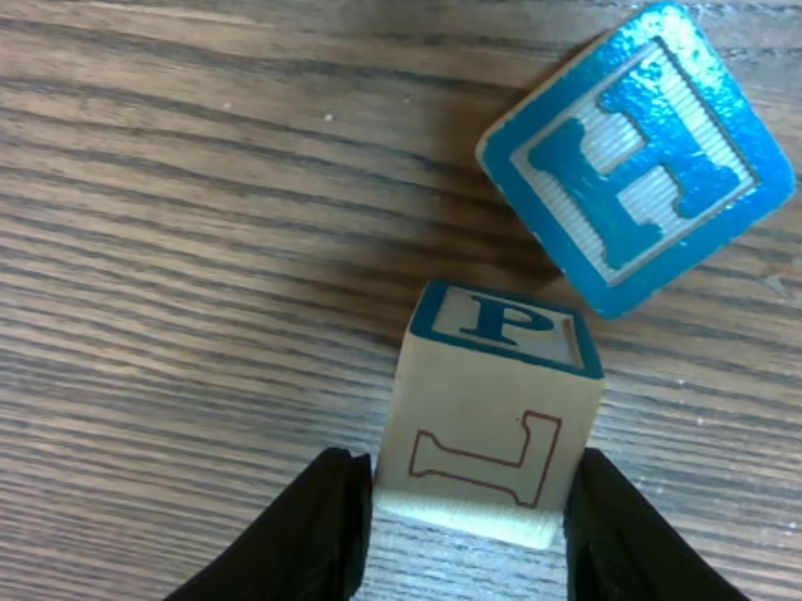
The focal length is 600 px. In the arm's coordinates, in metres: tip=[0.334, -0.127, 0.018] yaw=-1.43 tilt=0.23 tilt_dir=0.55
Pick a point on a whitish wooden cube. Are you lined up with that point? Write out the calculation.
Whitish wooden cube: at (501, 375)
Going straight down, the gripper lands at: (442, 483)
Gap right in the picture ≈ 0.008 m
Gap up in the picture ≈ 0.022 m
Picture right, in the arm's axes = (cos(yaw), sin(yaw)) = (cos(-1.43), sin(-1.43)) = (0.140, -0.990)
Picture up, in the arm's axes = (-sin(yaw), cos(yaw)) = (0.990, 0.140)
Move = gap right × picture right + gap up × picture up = 0.008 × (0.140, -0.990) + 0.022 × (0.990, 0.140) = (0.023, -0.005) m
Goal = tip + move = (0.334, -0.127) + (0.023, -0.005) = (0.357, -0.132) m
Length of the move = √(0.023² + (-0.005)²) = 0.024 m
Lined up (within 0.02 m)? 0.024 ≥ 0.02, so no
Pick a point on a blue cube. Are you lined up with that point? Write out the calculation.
Blue cube: at (634, 161)
Going straight down, the gripper lands at: (442, 483)
Gap right in the picture ≈ 0.024 m
Gap up in the picture ≈ 0.051 m
Picture right, in the arm's axes = (cos(yaw), sin(yaw)) = (cos(-1.43), sin(-1.43)) = (0.140, -0.990)
Picture up, in the arm's axes = (-sin(yaw), cos(yaw)) = (0.990, 0.140)
Move = gap right × picture right + gap up × picture up = 0.024 × (0.140, -0.990) + 0.051 × (0.990, 0.140) = (0.054, -0.017) m
Goal = tip + move = (0.334, -0.127) + (0.054, -0.017) = (0.388, -0.144) m
Length of the move = √(0.054² + (-0.017)²) = 0.057 m
Lined up (within 0.02 m)? 0.057 ≥ 0.02, so no
